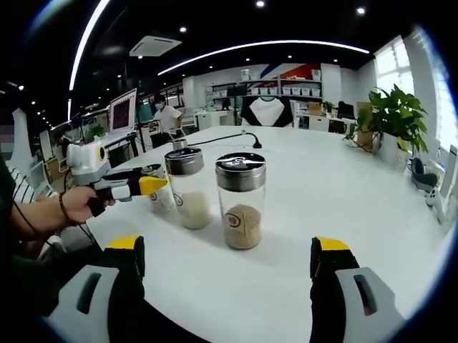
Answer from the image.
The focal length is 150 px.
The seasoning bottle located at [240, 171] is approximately 5 centimetres in width.
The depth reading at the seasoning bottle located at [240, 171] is 14 centimetres.
